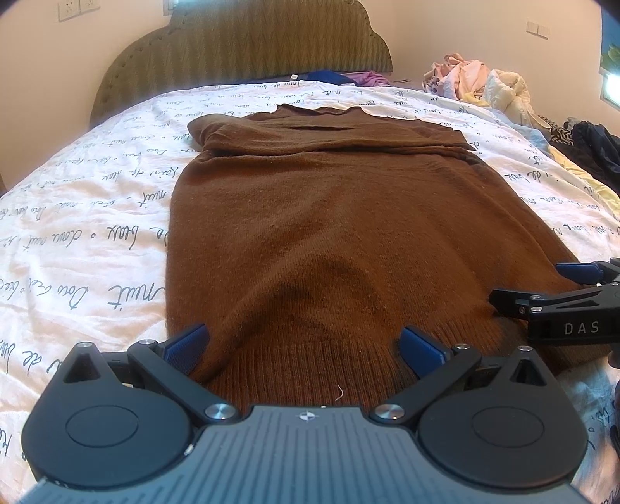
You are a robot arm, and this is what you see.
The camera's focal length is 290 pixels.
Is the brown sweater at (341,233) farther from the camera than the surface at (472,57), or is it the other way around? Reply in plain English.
The surface at (472,57) is further away.
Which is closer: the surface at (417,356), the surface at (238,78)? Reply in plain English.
Pretty sure it's the surface at (417,356).
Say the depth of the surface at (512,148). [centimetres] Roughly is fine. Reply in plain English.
It's 38 centimeters away.
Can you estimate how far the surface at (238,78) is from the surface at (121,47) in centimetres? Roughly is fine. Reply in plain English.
It comes to 56 centimeters.
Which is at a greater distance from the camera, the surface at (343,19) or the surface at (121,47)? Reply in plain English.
The surface at (343,19), it's more distant.
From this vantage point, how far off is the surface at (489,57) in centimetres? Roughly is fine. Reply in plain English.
It's roughly 130 centimeters from the lens.
